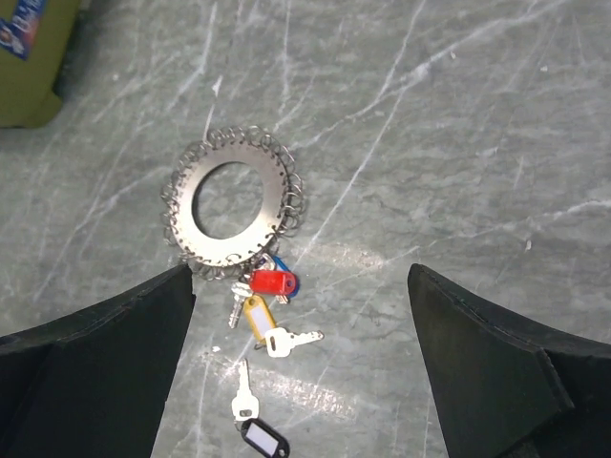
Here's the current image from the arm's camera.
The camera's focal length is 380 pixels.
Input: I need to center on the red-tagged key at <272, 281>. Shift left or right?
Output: Left.
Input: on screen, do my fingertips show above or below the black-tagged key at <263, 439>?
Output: Above.
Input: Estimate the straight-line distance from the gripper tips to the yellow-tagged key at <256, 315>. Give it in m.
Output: 0.220 m.
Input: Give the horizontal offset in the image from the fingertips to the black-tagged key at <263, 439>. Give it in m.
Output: Left 0.038 m.
